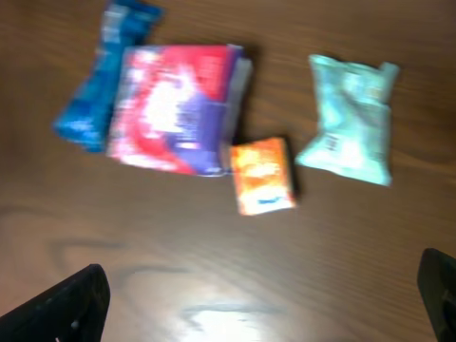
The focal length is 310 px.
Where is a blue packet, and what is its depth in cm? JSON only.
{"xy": [346, 151], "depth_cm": 30.0}
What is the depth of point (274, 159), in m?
0.309
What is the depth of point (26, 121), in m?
0.412
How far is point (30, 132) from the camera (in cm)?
40.9
